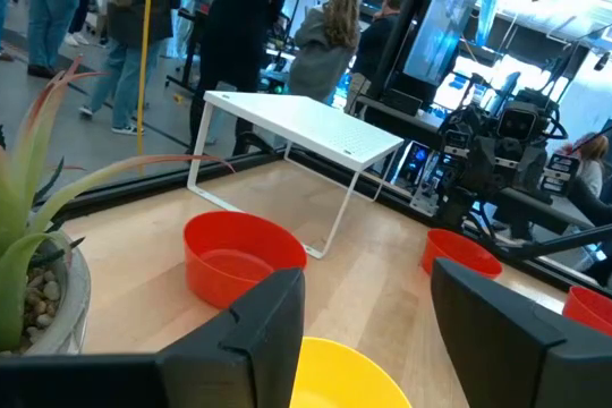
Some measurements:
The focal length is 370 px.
Suppose the green plant seen at 6,232 gets bumped rightward in the photo. Does that move it toward the centre? Yes.
Should a rope on the green plant seen at 6,232 be pulled leftwards to centre it in the frame? No.
